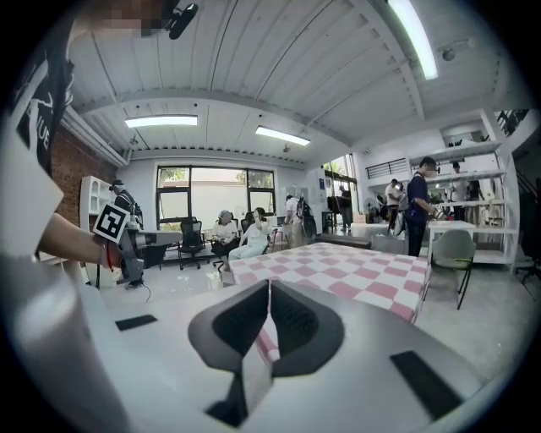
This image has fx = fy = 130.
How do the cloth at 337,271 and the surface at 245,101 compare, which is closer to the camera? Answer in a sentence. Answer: It's the cloth at 337,271.
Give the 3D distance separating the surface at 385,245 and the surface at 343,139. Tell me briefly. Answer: ~2.73 m
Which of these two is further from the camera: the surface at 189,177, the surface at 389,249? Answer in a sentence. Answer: The surface at 189,177, it's more distant.
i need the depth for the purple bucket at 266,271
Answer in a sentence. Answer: This image doesn't seem to have a purple bucket in it.
